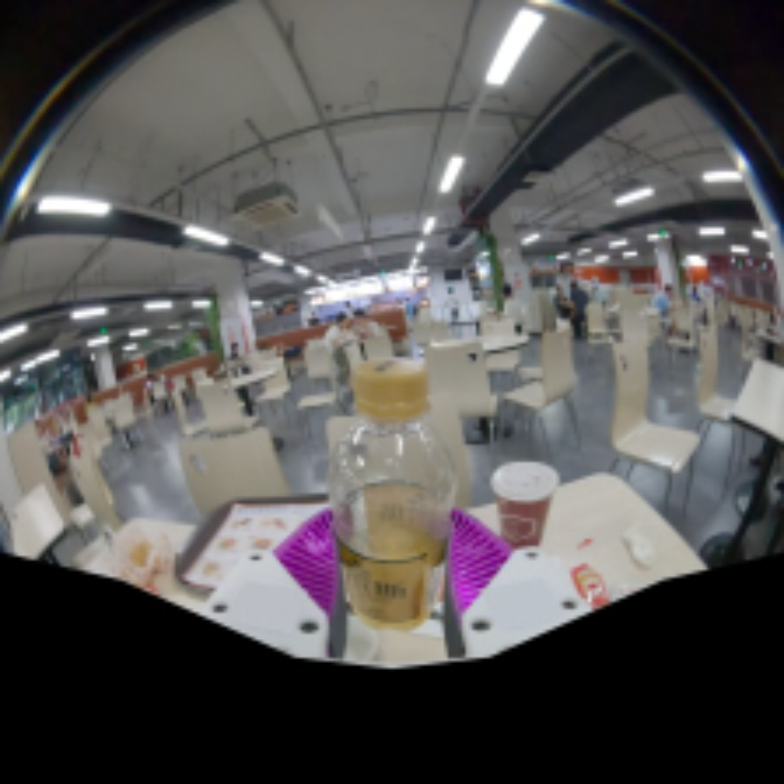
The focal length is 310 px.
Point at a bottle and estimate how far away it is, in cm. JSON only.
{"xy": [393, 484], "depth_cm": 9.3}
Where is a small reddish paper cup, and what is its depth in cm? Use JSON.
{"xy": [523, 491], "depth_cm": 34.0}
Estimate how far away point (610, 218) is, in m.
5.108
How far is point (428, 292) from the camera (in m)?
7.273
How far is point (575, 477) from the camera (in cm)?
163.2
